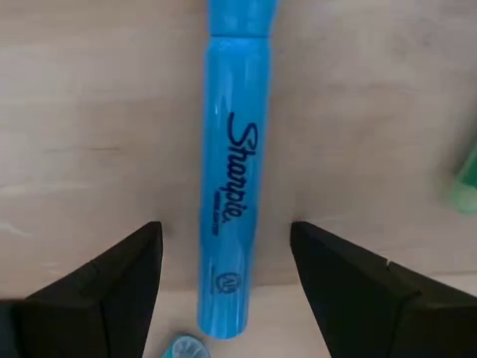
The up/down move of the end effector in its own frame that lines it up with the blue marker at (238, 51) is fifty-eight millimetres up.
